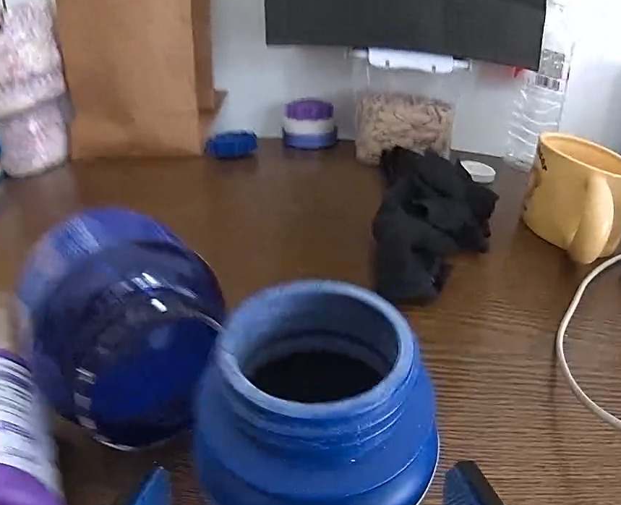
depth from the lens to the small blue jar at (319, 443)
7.6 cm

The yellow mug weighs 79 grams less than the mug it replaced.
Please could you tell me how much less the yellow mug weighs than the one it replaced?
79 grams less

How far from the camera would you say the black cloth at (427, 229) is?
27.3 cm

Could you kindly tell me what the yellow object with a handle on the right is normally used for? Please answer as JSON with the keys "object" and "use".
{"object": "mug", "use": "holding and drinking beverages"}

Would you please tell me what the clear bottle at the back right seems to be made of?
It seems to be made of clear plastic.

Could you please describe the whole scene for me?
The photo shows a dark brown tabletop with two blue wide-mouthed containers in the foreground, one of them lying on its side. Behind them are a crumpled black cloth, a yellow mug, a clear container with beige contents, a clear bottle and a couple of lids. A tall brown bag or package stands near the pale wall, and part of a dark panel hangs into view at the top.

